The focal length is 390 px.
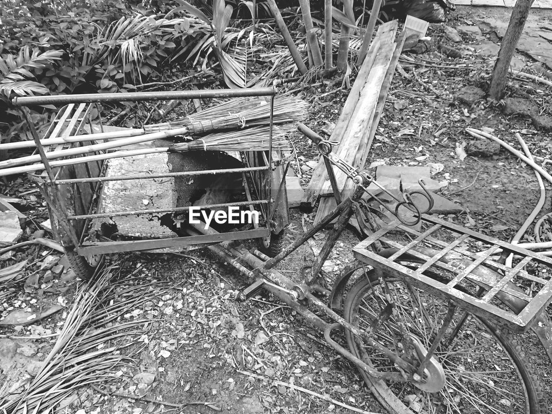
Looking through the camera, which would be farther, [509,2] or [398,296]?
[509,2]

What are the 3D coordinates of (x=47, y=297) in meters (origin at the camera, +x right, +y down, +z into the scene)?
(-1.77, 0.70, 2.92)

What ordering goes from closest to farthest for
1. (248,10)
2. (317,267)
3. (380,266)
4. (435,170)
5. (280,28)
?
(380,266), (317,267), (435,170), (280,28), (248,10)

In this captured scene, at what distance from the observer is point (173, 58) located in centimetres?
522

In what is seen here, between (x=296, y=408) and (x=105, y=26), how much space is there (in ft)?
16.6

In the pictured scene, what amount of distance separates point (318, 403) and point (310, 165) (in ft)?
8.39

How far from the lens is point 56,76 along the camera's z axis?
4.39 metres

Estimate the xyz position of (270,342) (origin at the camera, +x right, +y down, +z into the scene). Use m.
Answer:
(-0.04, 0.93, 2.63)

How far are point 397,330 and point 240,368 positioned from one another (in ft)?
3.34

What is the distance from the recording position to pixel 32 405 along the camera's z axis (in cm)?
219

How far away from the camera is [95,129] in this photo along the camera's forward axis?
3966mm

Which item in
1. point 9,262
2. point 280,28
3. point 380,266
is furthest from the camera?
point 280,28

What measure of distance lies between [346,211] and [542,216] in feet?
7.42

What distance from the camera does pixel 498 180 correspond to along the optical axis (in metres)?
3.85

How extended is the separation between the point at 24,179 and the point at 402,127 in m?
4.19

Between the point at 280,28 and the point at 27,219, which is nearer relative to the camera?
the point at 27,219

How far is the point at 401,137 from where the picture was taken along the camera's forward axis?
4.51m

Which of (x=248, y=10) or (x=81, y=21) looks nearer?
(x=81, y=21)

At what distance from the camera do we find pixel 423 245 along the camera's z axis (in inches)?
124

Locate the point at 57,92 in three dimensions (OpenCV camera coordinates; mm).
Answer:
(-2460, -1284, 4296)

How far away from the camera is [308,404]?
7.52ft

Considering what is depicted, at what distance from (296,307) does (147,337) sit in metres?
1.06

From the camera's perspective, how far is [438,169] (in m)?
4.07
